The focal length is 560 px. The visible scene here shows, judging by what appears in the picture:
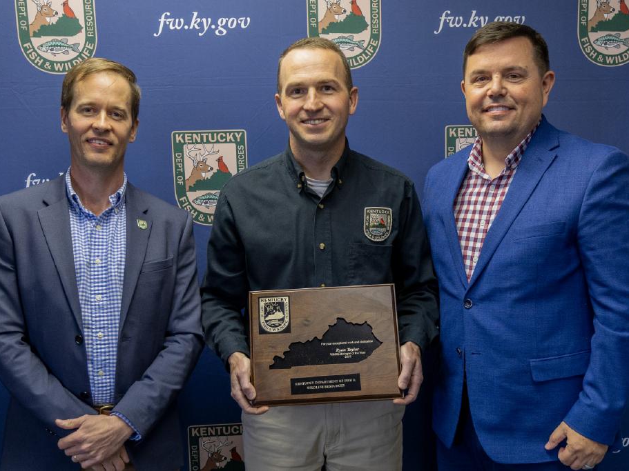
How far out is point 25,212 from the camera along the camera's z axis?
5.50ft

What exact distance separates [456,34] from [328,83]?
0.85 meters

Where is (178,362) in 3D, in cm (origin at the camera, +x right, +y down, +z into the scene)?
(-41, 39, 170)

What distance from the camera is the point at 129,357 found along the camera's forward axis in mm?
1700

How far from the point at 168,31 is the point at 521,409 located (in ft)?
6.03

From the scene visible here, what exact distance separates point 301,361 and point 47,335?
29.9 inches

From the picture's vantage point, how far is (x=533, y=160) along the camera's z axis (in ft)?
5.29

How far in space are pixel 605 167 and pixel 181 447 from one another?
5.00 ft

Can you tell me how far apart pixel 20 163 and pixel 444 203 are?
1.64 meters

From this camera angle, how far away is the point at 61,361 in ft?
5.45

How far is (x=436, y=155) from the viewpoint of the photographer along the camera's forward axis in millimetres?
2320

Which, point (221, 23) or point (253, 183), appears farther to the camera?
point (221, 23)

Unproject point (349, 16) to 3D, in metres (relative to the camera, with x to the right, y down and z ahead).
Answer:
(0.14, -0.87, 2.23)

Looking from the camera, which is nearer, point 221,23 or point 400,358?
point 400,358

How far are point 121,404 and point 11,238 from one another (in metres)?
0.58

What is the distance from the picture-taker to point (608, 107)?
2327 mm

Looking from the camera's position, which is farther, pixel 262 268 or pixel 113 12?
pixel 113 12

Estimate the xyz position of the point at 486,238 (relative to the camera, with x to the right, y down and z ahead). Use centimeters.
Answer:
(49, 1, 160)

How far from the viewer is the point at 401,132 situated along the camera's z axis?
229 centimetres

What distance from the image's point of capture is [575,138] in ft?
5.38

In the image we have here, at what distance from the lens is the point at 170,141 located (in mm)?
2237
